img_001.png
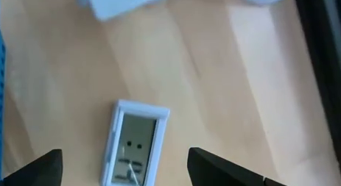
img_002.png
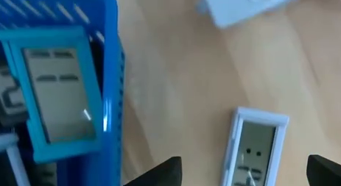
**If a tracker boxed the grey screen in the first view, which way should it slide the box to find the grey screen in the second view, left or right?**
Right

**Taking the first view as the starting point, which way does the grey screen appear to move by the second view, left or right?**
Right

